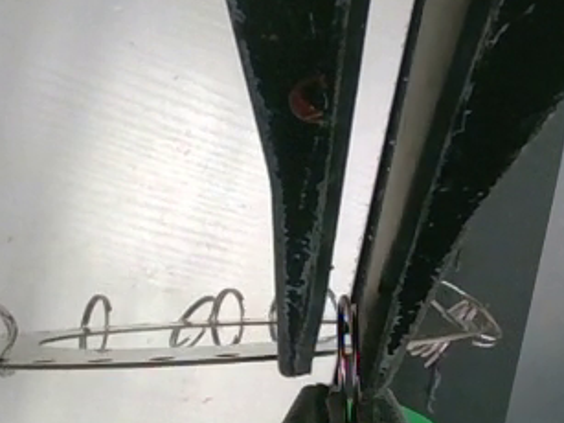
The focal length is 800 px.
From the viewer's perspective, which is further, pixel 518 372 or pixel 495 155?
pixel 518 372

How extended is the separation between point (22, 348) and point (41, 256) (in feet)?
0.131

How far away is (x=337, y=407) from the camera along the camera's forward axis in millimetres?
125

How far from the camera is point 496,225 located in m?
0.474

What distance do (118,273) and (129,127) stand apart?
2.56 inches

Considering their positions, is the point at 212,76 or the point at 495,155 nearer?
the point at 495,155

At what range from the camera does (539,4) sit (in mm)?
82

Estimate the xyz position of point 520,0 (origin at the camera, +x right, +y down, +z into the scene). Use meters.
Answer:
(0.024, -0.021, 0.082)

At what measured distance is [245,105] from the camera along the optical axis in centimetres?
39.6

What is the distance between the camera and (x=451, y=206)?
100 millimetres

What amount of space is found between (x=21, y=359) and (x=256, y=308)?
11.3cm

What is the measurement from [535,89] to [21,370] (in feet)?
0.997

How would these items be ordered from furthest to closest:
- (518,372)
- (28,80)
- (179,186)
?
(518,372) > (179,186) > (28,80)

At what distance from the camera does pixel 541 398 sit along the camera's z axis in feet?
1.634

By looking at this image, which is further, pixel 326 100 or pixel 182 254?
pixel 182 254

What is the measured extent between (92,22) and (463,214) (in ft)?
0.960

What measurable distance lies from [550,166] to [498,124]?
1.406ft

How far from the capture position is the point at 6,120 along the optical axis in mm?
346

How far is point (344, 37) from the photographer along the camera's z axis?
0.089 metres

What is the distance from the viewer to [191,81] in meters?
0.385

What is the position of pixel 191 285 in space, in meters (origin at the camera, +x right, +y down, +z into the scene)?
(-0.042, 0.036, 0.384)

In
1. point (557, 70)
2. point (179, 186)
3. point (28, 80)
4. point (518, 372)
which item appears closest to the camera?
point (557, 70)

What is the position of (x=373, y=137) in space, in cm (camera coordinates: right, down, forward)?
(4.9, -3.9, 42.8)
